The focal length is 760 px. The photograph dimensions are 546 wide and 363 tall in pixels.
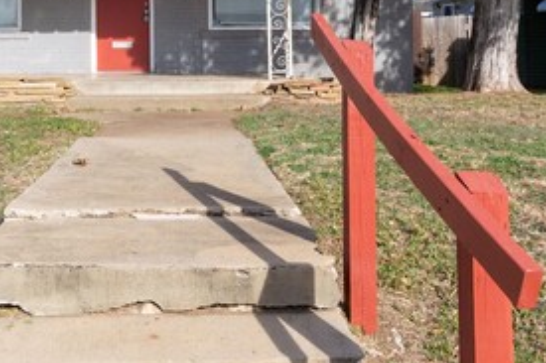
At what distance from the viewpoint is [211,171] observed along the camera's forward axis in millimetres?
4682

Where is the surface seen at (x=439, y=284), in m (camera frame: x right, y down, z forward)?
(0.73, 0.45, 3.60)

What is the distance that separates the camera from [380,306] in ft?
11.1

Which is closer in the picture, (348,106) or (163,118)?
(348,106)

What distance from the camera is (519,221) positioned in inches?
171

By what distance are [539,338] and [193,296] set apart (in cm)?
136

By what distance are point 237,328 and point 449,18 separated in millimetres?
18023

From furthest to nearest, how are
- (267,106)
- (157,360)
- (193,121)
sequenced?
(267,106)
(193,121)
(157,360)

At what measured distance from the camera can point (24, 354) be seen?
2.62 meters

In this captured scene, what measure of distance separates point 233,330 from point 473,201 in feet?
3.81

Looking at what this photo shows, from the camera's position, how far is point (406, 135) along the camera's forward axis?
8.17ft

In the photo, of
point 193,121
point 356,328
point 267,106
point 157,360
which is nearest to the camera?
point 157,360

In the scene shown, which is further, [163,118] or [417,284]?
[163,118]

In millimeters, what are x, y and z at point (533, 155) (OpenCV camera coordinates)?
(1904, -213, 5993)

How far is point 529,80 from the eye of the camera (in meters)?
20.2

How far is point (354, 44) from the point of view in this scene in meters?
3.28

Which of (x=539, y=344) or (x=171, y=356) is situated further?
(x=539, y=344)

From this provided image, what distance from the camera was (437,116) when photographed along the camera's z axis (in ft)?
29.1

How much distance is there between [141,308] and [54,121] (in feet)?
15.4

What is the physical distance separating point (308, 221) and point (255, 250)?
884 mm

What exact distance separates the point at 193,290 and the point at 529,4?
62.3 feet

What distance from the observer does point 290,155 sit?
5814mm

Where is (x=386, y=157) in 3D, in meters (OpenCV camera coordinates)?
(0.82, -0.19, 5.85)
